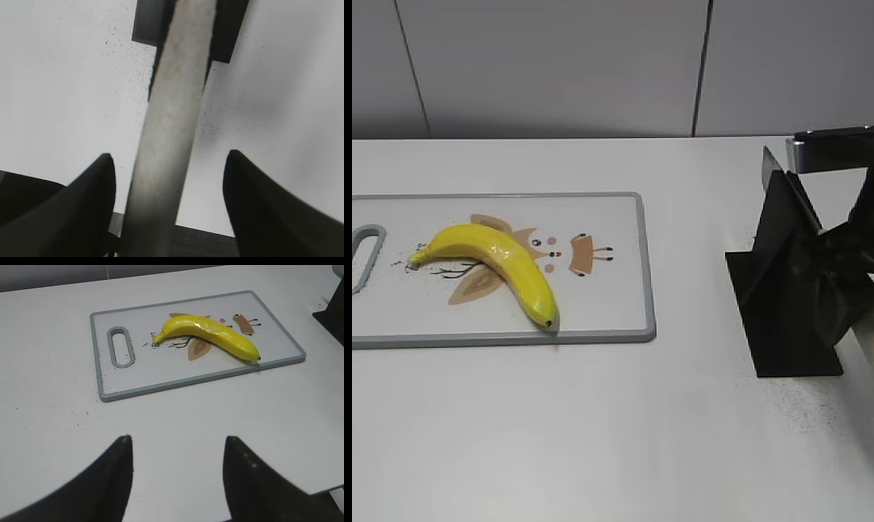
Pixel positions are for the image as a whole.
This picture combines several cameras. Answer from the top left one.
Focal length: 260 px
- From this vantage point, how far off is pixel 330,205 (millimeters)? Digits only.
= 265
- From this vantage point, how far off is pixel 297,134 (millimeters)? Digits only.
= 232
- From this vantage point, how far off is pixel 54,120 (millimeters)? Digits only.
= 241
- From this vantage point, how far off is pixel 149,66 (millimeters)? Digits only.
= 214
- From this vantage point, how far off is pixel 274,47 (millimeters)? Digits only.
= 201
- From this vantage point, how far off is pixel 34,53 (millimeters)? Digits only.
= 215
